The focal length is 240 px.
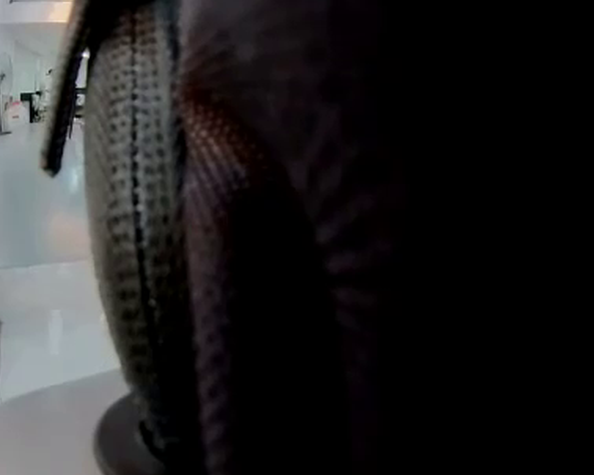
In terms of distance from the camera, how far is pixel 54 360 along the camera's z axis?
55.8 centimetres

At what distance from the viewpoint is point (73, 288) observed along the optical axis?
72.1 cm

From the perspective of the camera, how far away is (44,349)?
56.4 centimetres

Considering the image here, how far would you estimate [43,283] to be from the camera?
2.039 ft

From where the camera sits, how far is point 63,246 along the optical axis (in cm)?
74.9

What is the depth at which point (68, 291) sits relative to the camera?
2.323 ft

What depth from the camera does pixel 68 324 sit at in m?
0.705

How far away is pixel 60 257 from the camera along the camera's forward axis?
0.693 metres
